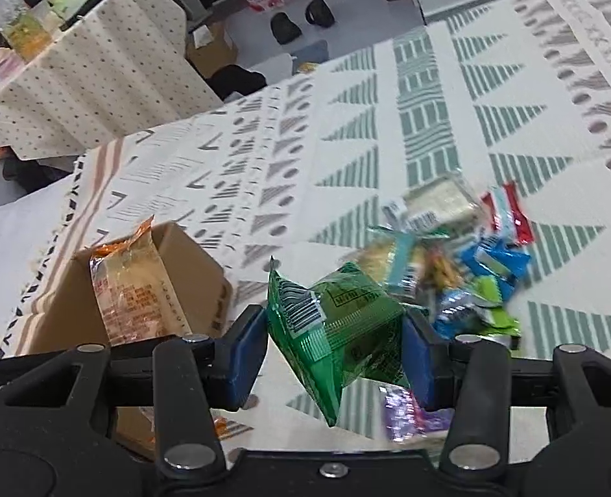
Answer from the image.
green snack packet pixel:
342,334
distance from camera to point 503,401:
71 mm
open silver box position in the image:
Not in frame
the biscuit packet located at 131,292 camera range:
210 mm
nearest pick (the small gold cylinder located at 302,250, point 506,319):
Not visible
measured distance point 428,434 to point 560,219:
193 mm
